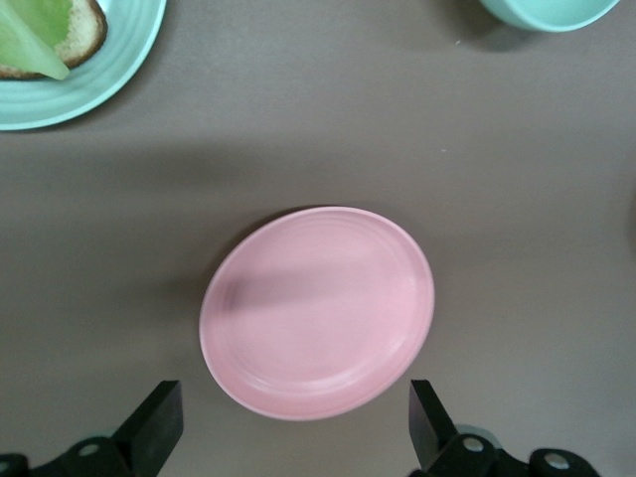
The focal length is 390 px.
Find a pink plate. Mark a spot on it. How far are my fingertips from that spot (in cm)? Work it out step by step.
Where the fingertips would meet: pixel (296, 388), depth ~ 16.4 cm
Pink plate: pixel (316, 312), depth ~ 34.0 cm
Ahead = object depth - fingertip depth = 34.0 - 16.4 = 17.6 cm
Right of the fingertips ~ 0.6 cm
Down from the fingertips ~ -0.1 cm
Distance = sqrt(ahead**2 + right**2 + down**2) = sqrt(17.6**2 + 0.6**2 + (-0.1)**2) = 17.6 cm
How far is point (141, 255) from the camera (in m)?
0.284
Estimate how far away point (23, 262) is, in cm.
26.4
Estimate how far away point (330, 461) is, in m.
0.408
